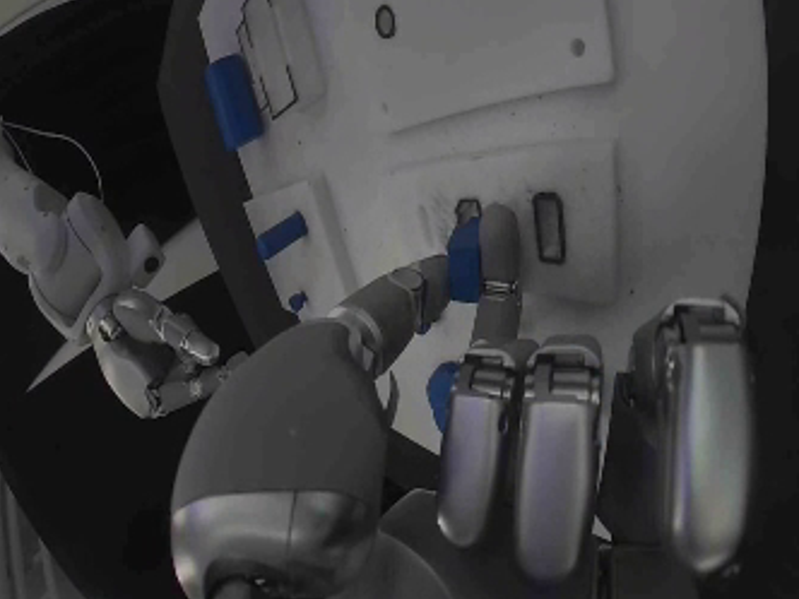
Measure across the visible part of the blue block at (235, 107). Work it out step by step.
Actual size ≈ 6.0 cm
Edge pixels: (220, 58), (246, 143)
Size in the image = sqrt((246 - 220)^2 + (143 - 58)^2) = 89 px
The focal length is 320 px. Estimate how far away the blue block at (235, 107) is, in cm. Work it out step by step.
Depth = focal length * actual size / size in the image = 320 * 6.0 / 89 = 21.6 cm
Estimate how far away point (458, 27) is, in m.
0.102
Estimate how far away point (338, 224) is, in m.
0.221
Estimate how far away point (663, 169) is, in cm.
8.7
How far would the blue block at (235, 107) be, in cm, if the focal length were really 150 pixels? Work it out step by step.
Depth = focal length * actual size / size in the image = 150 * 6.0 / 89 = 10.1 cm
